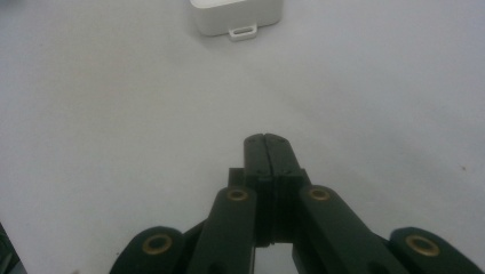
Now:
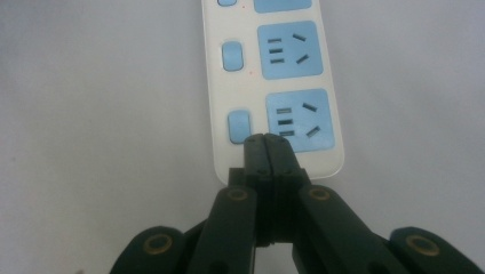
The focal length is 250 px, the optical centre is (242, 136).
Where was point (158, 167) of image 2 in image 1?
[150, 35]
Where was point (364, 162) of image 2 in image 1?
[310, 12]
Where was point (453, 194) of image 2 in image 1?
[385, 22]
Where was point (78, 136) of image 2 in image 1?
[90, 26]
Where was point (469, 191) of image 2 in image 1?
[397, 19]
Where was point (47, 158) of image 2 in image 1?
[65, 41]
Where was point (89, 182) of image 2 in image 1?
[96, 51]
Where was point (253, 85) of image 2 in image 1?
out of view
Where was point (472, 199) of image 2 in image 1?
[401, 23]
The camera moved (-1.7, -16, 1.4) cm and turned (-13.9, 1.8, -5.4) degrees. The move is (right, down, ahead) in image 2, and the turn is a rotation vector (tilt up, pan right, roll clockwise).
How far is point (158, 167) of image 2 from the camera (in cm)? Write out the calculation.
Match in image 1: (150, 35)
Lens distortion: small
With the camera's turn undone = (150, 35) rotated by (13.9, -1.8, 5.4) degrees = (141, -58)
Disparity in y = -58 - 167 = -225 px
Pixels from centre = -58 - 136 = -194 px
Depth = (focal length × move down - pixels from centre × move ahead) / disparity = (250 × (-16) - (-194) × 1.4) / (-225) = (-4000 - (-271.6)) / (-225) = -3728.4 / (-225) = 16.6 cm
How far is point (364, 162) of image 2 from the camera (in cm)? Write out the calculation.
Match in image 1: (310, 12)
Lens distortion: small
With the camera's turn undone = (310, 12) rotated by (13.9, -1.8, 5.4) degrees = (329, -66)
Disparity in y = -66 - 162 = -228 px
Pixels from centre = -66 - 136 = -202 px
Depth = (focal length × move down - pixels from centre × move ahead) / disparity = (250 × (-16) - (-202) × 1.4) / (-228) = (-4000 - (-282.8)) / (-228) = -3717.2 / (-228) = 16.3 cm
